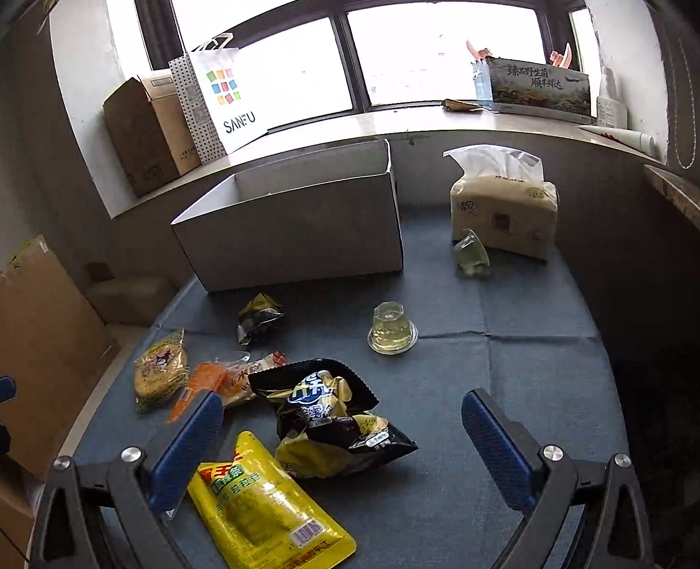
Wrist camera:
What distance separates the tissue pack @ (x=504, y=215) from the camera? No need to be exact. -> approximately 0.30 meters
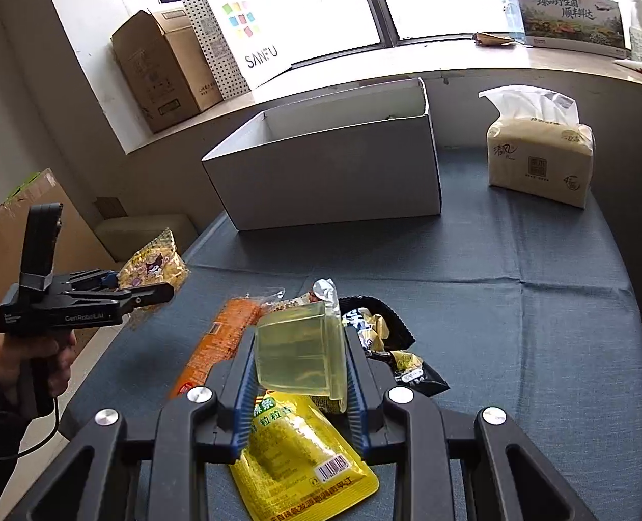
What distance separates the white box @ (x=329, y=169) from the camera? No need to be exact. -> approximately 0.34 meters
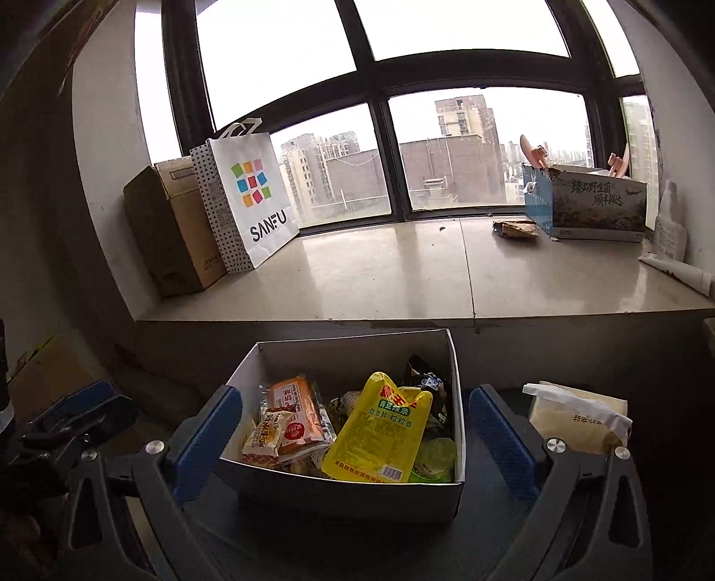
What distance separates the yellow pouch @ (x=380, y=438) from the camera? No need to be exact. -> approximately 0.25 meters
